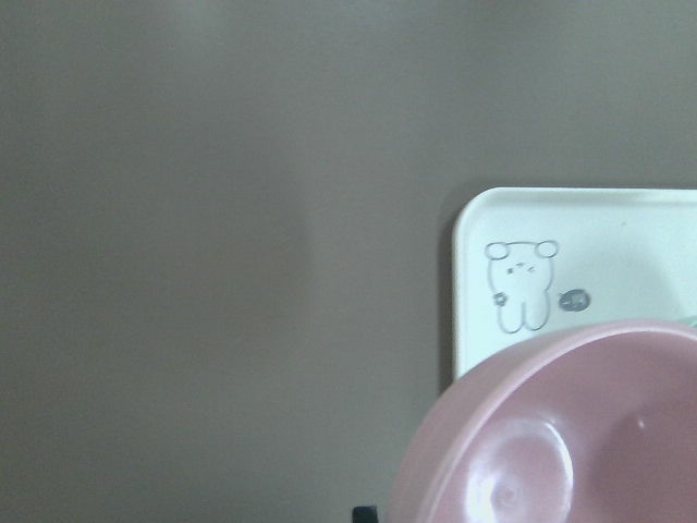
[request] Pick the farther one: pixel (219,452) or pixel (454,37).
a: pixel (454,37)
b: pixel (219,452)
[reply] a
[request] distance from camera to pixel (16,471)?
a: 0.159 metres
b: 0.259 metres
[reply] b
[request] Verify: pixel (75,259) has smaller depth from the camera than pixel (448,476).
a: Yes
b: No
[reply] b
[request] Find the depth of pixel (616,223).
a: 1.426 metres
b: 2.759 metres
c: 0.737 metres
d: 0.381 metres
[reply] d
